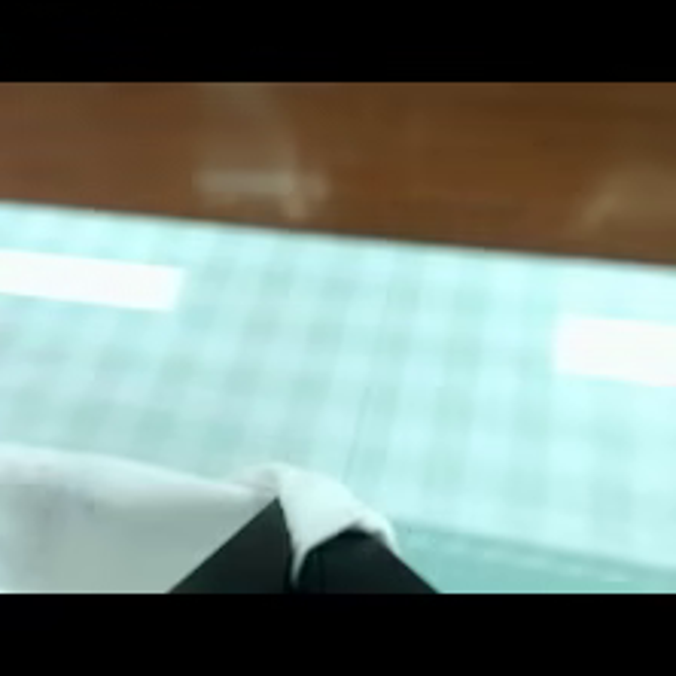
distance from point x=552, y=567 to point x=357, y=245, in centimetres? 44.1 centimetres
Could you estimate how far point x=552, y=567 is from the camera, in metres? 0.644 metres
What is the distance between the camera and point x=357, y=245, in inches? 34.8 inches
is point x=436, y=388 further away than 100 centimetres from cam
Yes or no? no
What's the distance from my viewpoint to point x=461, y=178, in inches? 35.0 inches
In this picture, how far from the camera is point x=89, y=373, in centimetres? 80.1 centimetres
